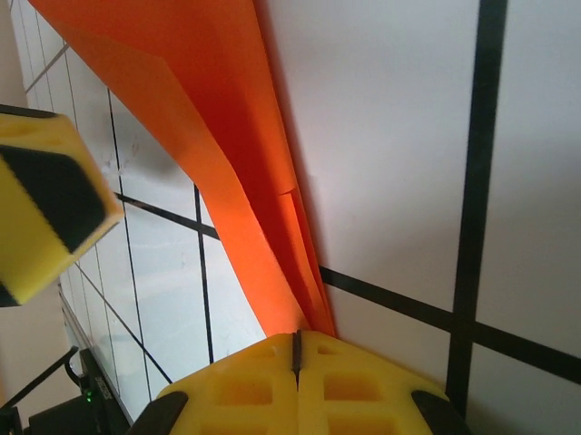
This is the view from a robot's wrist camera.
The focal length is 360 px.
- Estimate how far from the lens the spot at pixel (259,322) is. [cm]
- 10.9 cm
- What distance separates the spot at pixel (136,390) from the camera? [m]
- 0.273 m
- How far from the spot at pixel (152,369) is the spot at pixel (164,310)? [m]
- 0.066 m
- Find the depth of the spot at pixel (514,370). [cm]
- 5.7 cm
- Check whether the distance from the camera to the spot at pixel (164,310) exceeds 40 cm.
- no
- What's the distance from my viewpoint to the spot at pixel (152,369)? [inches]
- 8.9 in
